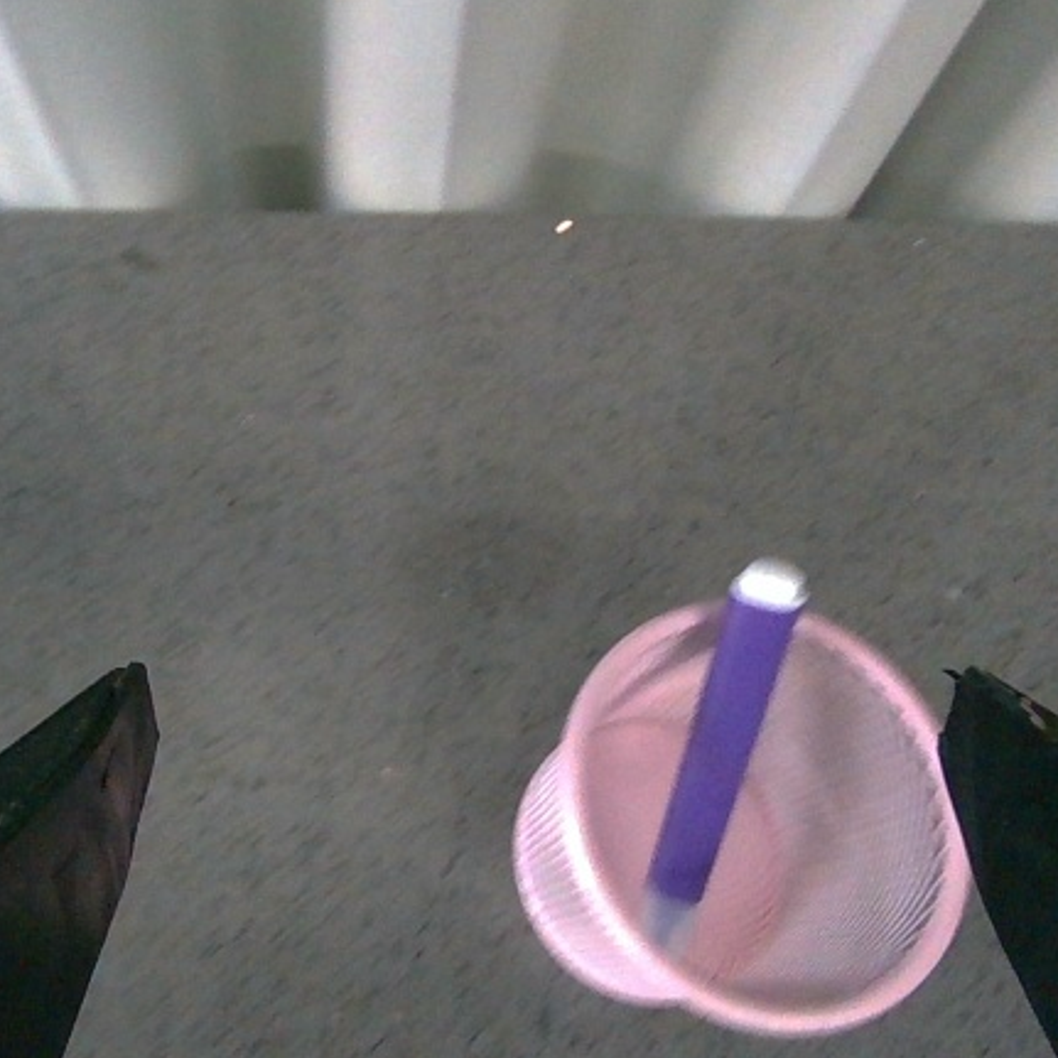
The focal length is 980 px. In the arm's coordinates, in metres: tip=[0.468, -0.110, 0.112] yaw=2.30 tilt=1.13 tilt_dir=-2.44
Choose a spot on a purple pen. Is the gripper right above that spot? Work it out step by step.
Purple pen: pixel (764, 605)
Where the gripper would land: (413, 1001)
Offset right in the picture ≈ 0.065 m
Offset up in the picture ≈ 0.062 m
Picture right, in the arm's axes = (cos(yaw), sin(yaw)) = (cos(2.30), sin(2.30)) = (-0.666, 0.746)
Picture up, in the arm's axes = (-sin(yaw), cos(yaw)) = (-0.746, -0.666)
Move = offset right · picture right + offset up · picture up = 0.065 · (-0.666, 0.746) + 0.062 · (-0.746, -0.666) = (-0.090, 0.007) m
Target = tip + move = (0.468, -0.110) + (-0.090, 0.007) = (0.378, -0.103) m
Length of the move = √((-0.090)² + 0.007²) = 0.090 m
Lined up (within 0.02 m)? 0.090 ≥ 0.02, so no
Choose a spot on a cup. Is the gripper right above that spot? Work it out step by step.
Cup: pixel (835, 894)
Where the gripper would land: (413, 1001)
Offset right in the picture ≈ 0.100 m
Offset up in the picture ≈ 0.019 m
Picture right, in the arm's axes = (cos(yaw), sin(yaw)) = (cos(2.30), sin(2.30)) = (-0.666, 0.746)
Picture up, in the arm's axes = (-sin(yaw), cos(yaw)) = (-0.746, -0.666)
Move = offset right · picture right + offset up · picture up = 0.100 · (-0.666, 0.746) + 0.019 · (-0.746, -0.666) = (-0.081, 0.062) m
Target = tip + move = (0.468, -0.110) + (-0.081, 0.062) = (0.387, -0.048) m
Length of the move = √((-0.081)² + 0.062²) = 0.102 m
Lined up (within 0.02 m)? 0.102 ≥ 0.02, so no
